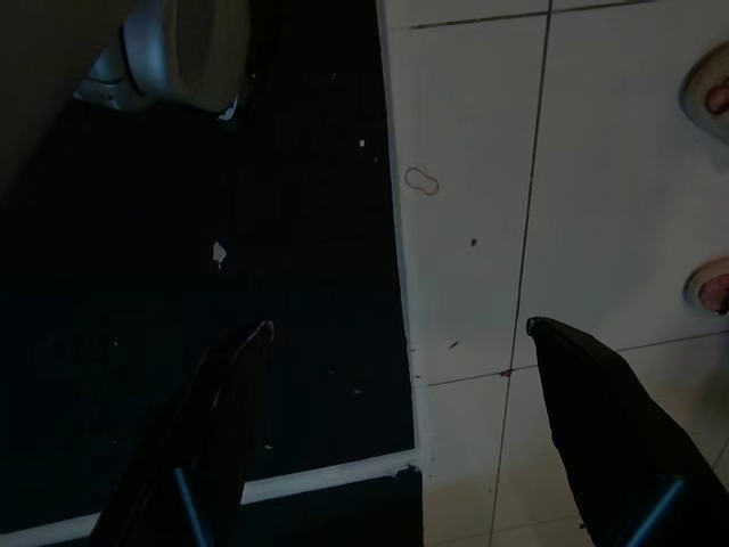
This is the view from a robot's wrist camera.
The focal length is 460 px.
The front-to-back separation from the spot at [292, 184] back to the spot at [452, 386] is 15.3 centimetres.
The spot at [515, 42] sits 45.5 centimetres from the camera.
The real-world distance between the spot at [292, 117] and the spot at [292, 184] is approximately 6.4 centimetres.
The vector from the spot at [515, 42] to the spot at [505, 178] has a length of 13.6 centimetres.
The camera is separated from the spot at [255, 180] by 45.8 centimetres.
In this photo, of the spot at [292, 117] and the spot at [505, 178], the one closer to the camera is the spot at [292, 117].
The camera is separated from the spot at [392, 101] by 45.3 centimetres.
